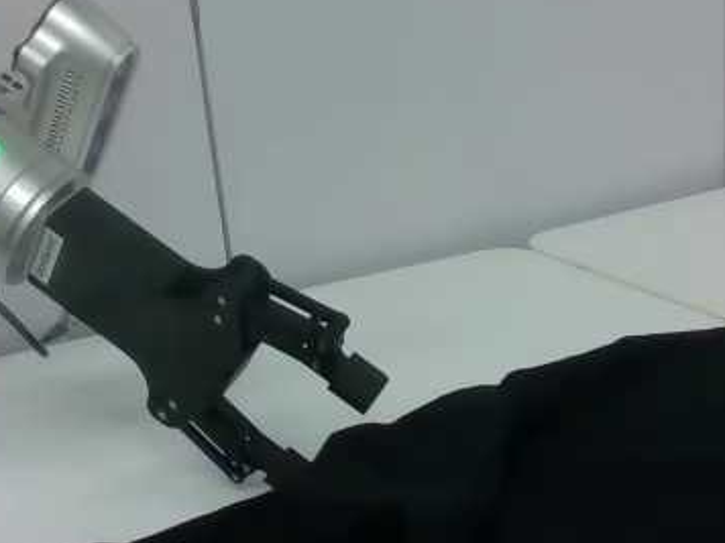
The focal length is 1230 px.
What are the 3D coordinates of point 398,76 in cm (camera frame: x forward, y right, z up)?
(81.9, 2.3, 12.8)

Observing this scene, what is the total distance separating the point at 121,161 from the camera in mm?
757

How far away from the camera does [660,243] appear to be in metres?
0.822

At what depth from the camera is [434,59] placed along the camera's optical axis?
827 millimetres

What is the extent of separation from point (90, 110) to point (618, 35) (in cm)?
44.8

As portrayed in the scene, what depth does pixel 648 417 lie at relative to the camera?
550mm

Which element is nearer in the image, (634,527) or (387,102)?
(634,527)

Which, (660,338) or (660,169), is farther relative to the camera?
(660,169)

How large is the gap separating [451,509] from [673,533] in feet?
0.268

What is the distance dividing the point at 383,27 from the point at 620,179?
22.3 cm

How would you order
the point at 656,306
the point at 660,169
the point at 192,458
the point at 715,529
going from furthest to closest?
the point at 660,169
the point at 656,306
the point at 192,458
the point at 715,529

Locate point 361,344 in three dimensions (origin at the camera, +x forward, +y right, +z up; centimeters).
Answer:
(69.4, 0.0, -4.1)

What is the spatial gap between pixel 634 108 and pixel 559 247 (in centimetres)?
13.1

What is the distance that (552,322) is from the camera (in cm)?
69.9

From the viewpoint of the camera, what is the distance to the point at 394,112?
2.705ft

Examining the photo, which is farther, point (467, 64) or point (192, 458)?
point (467, 64)

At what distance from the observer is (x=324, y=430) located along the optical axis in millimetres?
582

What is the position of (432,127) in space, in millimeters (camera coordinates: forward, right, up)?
(839, 47, 97)

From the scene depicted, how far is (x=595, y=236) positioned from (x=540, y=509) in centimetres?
40.6

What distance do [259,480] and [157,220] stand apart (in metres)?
0.284

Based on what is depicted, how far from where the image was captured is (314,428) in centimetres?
58.5

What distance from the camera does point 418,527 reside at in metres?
0.467

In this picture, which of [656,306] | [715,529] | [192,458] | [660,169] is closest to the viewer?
[715,529]
